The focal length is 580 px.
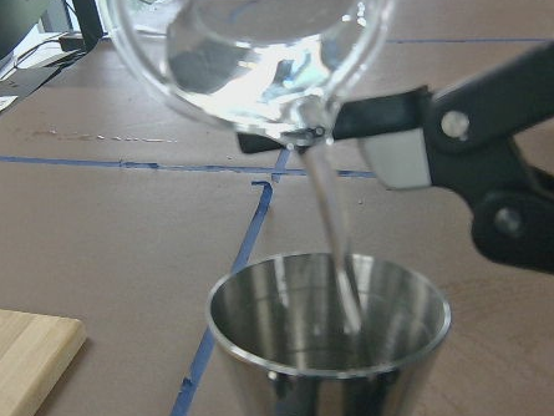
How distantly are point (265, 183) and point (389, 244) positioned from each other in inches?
5.85

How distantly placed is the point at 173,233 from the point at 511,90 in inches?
16.05

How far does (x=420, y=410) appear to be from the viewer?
13.54 inches

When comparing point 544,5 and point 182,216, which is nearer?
point 182,216

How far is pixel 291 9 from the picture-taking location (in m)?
0.189

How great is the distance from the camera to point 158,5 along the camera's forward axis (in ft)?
0.612

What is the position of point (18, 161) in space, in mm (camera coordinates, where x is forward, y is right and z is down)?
(649, -291, -53)

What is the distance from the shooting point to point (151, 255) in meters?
0.487

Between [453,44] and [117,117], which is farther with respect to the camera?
[453,44]

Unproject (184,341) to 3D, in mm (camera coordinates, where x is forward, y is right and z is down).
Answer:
(403, -64, 92)

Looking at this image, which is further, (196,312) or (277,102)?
(196,312)

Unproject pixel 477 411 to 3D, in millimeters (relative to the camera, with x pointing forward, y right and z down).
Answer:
(340, 116, 118)

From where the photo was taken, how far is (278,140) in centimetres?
18.4

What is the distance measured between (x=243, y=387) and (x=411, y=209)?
34.1cm

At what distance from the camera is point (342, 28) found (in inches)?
7.34

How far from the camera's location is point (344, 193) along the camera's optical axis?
0.541 m

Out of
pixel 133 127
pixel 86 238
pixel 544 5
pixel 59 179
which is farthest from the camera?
pixel 544 5

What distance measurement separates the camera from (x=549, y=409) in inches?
13.26

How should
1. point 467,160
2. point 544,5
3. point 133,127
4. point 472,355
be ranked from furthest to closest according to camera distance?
1. point 544,5
2. point 133,127
3. point 472,355
4. point 467,160

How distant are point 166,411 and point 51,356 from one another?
8.6 centimetres

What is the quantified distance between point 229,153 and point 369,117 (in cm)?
46.8

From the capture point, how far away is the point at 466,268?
44.2cm

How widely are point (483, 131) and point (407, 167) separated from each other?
0.025 meters
